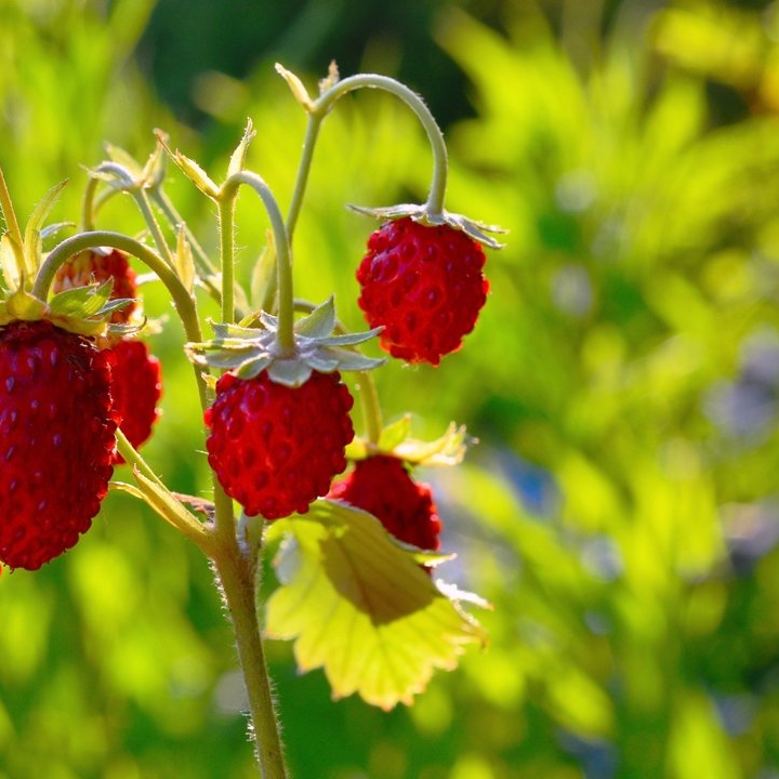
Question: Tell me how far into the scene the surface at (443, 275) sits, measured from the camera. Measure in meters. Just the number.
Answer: 0.161

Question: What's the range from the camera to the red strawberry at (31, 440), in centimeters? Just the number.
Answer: 15.0

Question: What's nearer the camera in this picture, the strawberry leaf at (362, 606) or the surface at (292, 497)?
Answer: surface at (292, 497)

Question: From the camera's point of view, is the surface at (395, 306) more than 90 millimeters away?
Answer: yes

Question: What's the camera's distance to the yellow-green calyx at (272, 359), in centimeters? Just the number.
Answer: 15.2

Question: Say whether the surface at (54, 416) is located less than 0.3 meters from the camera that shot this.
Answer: yes

